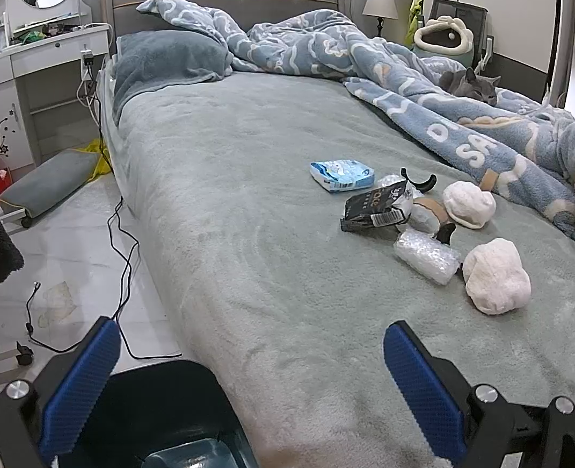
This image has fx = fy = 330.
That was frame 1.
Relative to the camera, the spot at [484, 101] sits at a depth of 684 mm.
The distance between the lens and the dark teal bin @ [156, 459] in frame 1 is 462 mm.
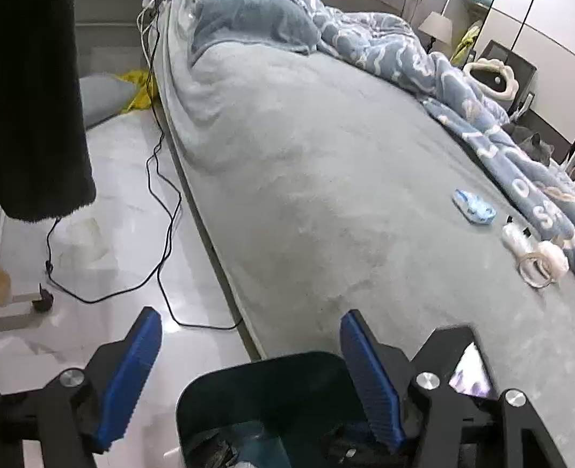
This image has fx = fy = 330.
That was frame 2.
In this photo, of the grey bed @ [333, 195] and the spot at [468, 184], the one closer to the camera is the grey bed @ [333, 195].
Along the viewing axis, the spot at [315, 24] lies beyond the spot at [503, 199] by 470 mm.
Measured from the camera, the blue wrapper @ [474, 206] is 434 mm away.
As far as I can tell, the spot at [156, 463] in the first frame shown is 454 mm from the camera.
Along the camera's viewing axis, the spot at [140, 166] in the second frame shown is 957 mm out.
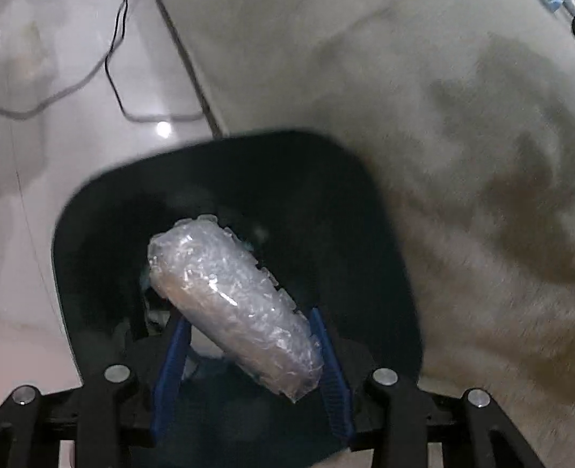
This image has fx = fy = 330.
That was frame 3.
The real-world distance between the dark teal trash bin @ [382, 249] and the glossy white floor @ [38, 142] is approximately 515 mm.
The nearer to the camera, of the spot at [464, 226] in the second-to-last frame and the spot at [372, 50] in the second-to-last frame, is the spot at [464, 226] in the second-to-last frame.
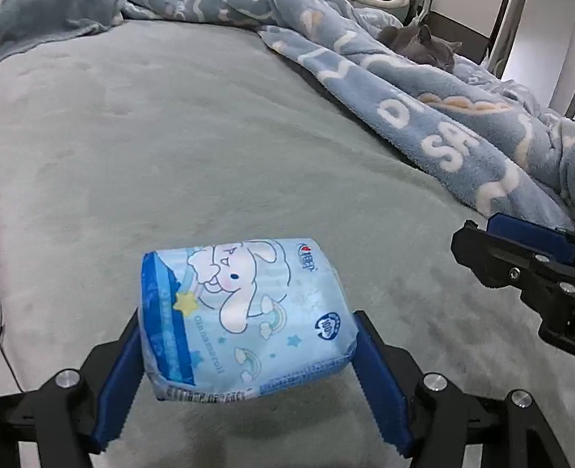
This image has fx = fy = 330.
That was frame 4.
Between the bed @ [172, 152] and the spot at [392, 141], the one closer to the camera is the bed @ [172, 152].
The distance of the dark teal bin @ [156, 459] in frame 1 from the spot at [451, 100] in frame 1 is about 872 mm.
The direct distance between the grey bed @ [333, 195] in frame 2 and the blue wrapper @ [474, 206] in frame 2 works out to 220 mm.
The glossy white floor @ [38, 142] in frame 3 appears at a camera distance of 400 mm.
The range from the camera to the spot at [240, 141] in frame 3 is 208 mm.
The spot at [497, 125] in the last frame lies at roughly 336 mm from the camera.
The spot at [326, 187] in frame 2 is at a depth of 431 mm.
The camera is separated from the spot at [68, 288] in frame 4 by 177 mm.
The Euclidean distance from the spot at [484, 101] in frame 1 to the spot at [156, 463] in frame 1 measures 1073 mm.
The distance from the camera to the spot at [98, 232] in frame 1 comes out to 988 mm.
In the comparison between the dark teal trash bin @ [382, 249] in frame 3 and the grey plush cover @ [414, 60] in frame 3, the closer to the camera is the grey plush cover.
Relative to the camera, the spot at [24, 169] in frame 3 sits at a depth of 384 mm.
